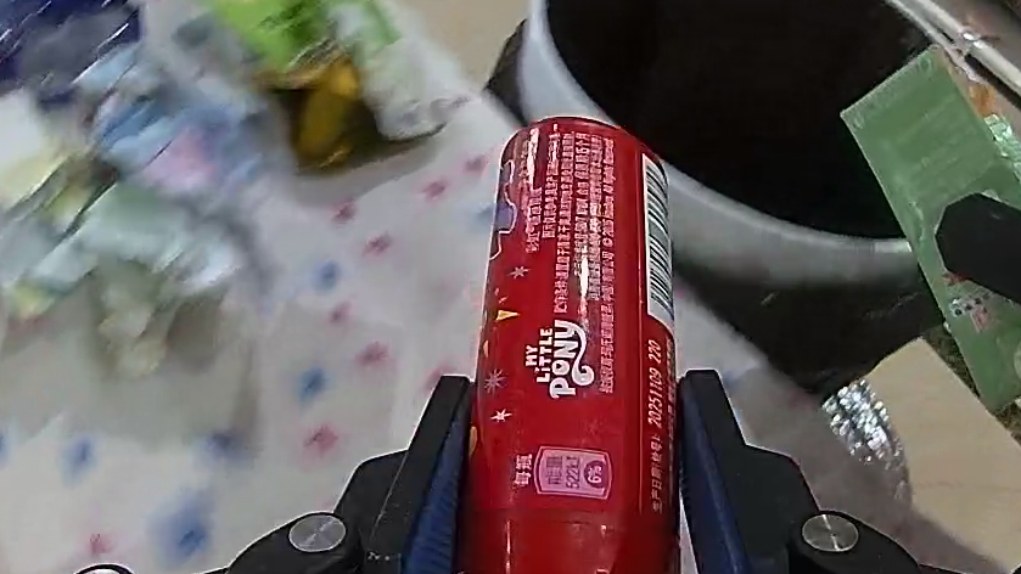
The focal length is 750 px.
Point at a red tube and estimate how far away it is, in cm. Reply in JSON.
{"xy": [568, 528], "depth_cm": 9.1}
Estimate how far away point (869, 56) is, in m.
0.343
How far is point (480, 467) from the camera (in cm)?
9.9
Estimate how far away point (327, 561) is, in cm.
7.2
